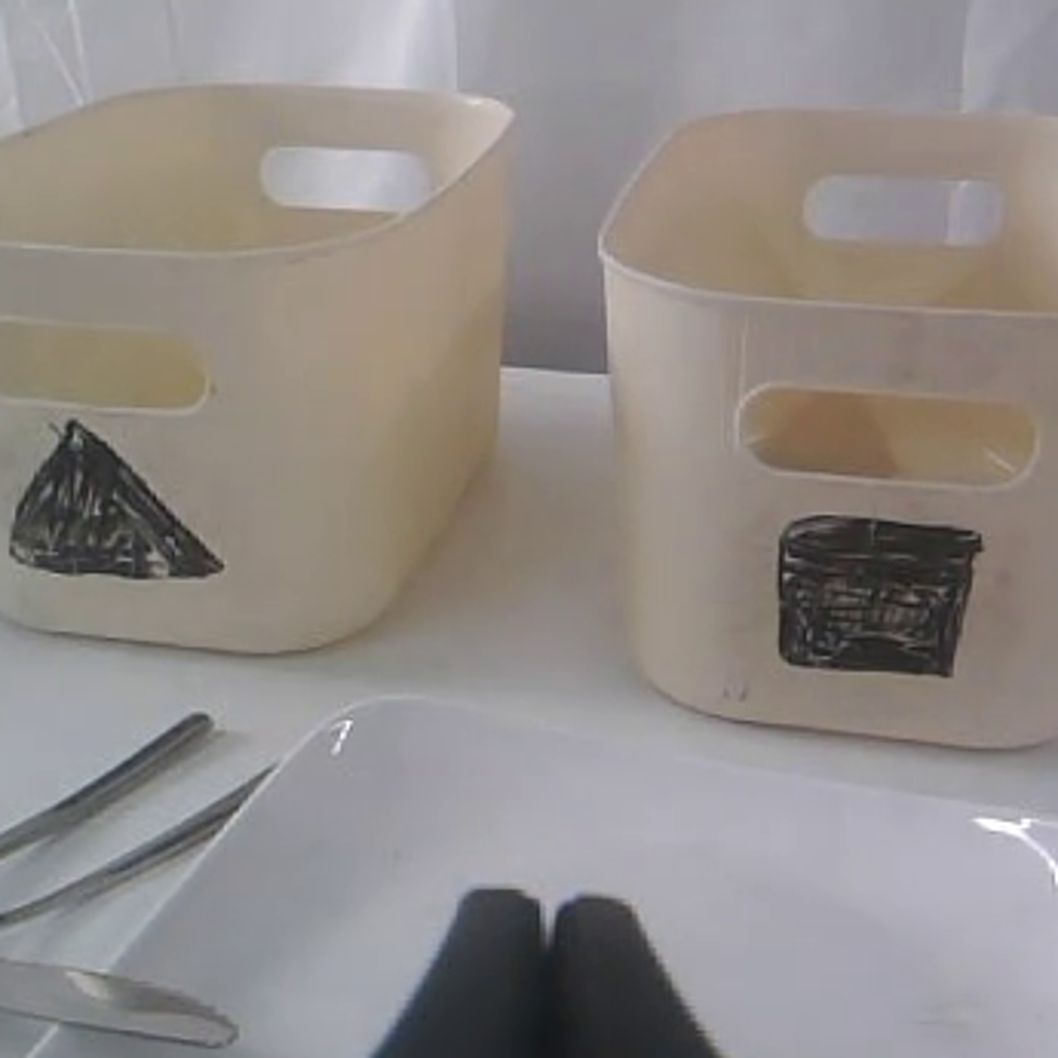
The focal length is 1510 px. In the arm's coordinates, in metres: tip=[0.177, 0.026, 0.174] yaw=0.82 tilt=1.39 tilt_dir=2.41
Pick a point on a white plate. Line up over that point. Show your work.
White plate: pixel (933, 982)
Spot straight below the gripper: below the image
Offset right in the image ~ 0.085 m
Offset up in the image ~ 0.178 m
Image right, in the arm's axes = (cos(yaw), sin(yaw)) = (cos(0.82), sin(0.82)) = (0.682, 0.731)
Image up, in the arm's axes = (-sin(yaw), cos(yaw)) = (-0.731, 0.682)
Move = offset right * image right + offset up * image up = 0.085 * (0.682, 0.731) + 0.178 * (-0.731, 0.682) = (-0.072, 0.184) m
Goal = tip + move = (0.177, 0.026) + (-0.072, 0.184) = (0.105, 0.210) m
Length of the move = sqrt((-0.072)**2 + 0.184**2) = 0.198 m
Already lined up (within 0.02 m)? 0.198 >= 0.02, so no
